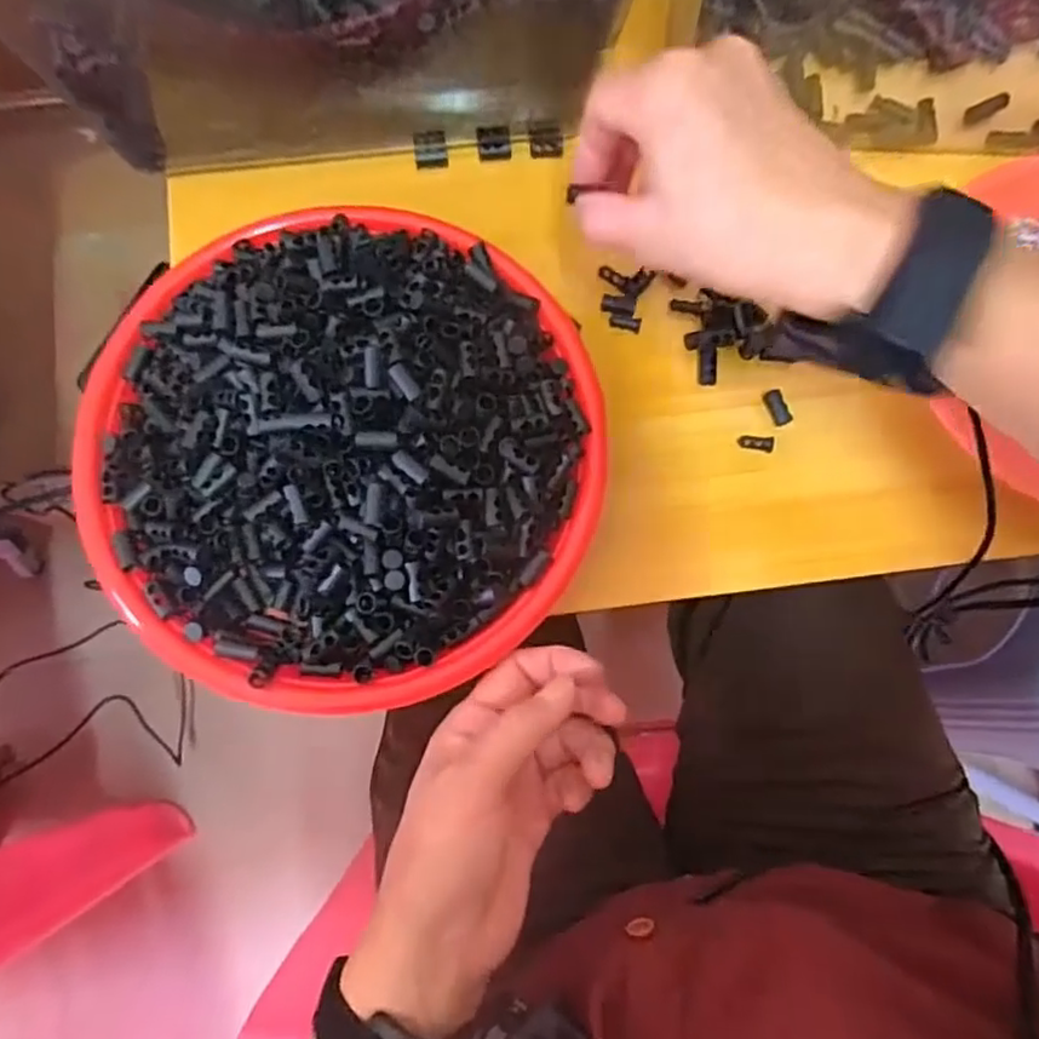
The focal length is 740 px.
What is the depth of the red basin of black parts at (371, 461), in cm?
34.8
